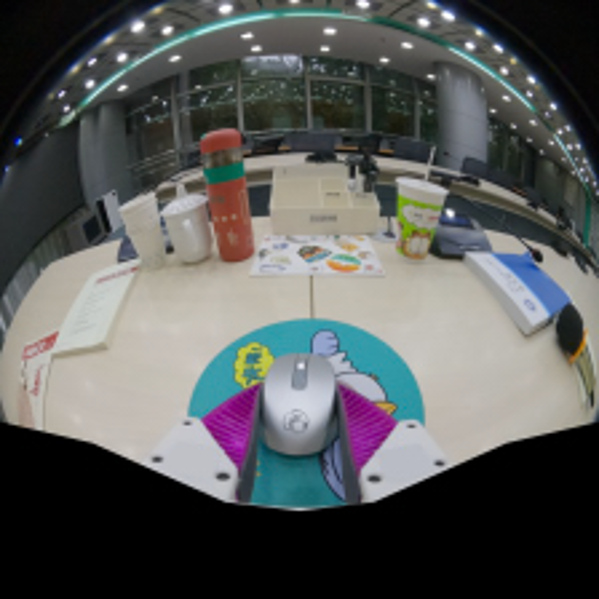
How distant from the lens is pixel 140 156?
11.004 feet

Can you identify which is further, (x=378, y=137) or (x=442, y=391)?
(x=378, y=137)

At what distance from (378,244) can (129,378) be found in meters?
0.459

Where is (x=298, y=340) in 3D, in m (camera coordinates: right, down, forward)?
(-0.002, 0.046, 0.251)

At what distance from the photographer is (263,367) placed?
0.742 ft

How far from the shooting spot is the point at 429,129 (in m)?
3.668

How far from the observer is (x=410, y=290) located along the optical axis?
0.316 metres

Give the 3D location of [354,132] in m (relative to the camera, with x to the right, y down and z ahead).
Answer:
(1.117, -3.418, 3.809)

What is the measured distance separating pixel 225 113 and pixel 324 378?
5115mm

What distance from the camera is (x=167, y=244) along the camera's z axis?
1.414ft

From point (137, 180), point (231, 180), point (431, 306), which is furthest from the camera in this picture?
point (137, 180)

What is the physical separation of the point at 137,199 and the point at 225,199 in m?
0.193

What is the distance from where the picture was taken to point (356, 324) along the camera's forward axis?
0.270 metres

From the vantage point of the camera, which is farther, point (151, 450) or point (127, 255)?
point (127, 255)

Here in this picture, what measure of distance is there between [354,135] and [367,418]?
16.317 feet

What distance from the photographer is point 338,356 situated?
0.232 metres

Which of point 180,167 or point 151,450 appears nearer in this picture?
point 151,450

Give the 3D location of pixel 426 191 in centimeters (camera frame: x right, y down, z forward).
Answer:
(18.9, -16.1, 28.5)

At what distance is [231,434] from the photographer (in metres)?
0.094

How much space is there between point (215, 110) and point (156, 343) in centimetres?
506.9

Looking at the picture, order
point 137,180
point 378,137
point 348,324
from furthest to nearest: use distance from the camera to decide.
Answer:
1. point 137,180
2. point 378,137
3. point 348,324

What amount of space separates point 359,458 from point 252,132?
4.896 metres

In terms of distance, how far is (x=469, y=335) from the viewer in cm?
24.1
